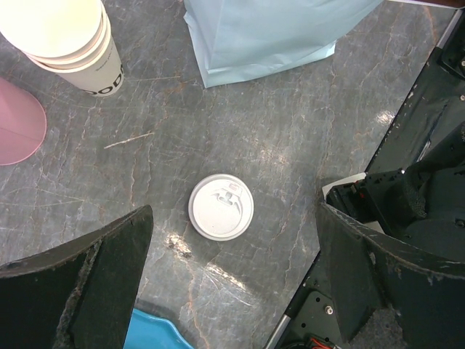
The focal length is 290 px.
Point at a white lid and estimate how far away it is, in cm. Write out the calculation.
Pixel: (221, 200)
Opposite edges: (220, 174), (220, 240)
Size in pixels = 240 - 174 = 66 px
Actual size ≈ 8.8 cm
Distance from the camera = focal length * actual size / size in pixels = 290 * 8.8 / 66 = 38.7 cm
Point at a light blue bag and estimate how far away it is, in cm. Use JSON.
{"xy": [245, 40], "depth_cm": 28.6}
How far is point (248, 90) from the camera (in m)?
0.42
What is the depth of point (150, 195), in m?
0.39
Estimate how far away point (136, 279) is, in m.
0.12
